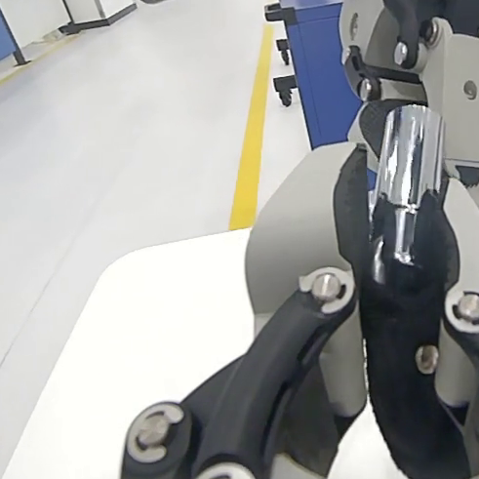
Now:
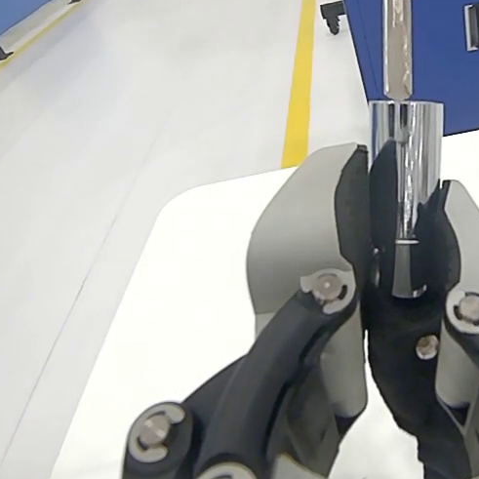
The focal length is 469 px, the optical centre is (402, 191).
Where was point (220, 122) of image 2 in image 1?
[166, 188]
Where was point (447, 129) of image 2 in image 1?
hidden
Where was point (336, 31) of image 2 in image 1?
[288, 103]
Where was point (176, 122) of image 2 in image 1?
[119, 187]
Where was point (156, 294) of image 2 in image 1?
[94, 354]
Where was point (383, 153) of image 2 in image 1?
moved
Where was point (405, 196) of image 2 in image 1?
moved
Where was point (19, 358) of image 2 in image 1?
out of view
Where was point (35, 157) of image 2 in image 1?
out of view
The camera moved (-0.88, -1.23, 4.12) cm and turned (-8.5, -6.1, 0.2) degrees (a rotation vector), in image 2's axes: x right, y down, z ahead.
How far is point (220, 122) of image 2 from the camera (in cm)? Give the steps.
In image 1: (166, 188)
Lens distortion: small
Without the rotation = (166, 188) rotated by (8.5, 6.1, -0.2) degrees = (223, 120)
Parallax in x = 223 - 220 = 3 px, too small to triangulate
Depth ≈ 208.3 cm
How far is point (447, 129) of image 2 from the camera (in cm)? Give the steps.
In image 1: hidden, so can't triangulate
Depth ≈ 128.6 cm
